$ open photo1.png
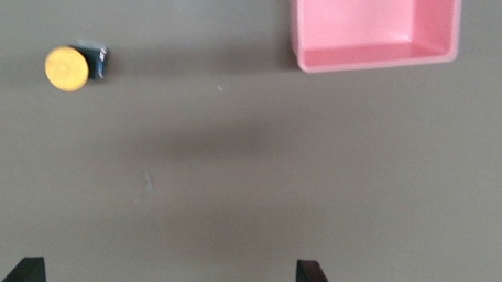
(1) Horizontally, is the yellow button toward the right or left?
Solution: Left.
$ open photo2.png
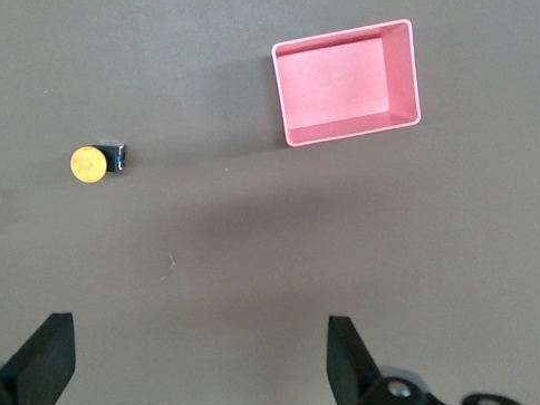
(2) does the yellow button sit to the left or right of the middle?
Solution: Left.
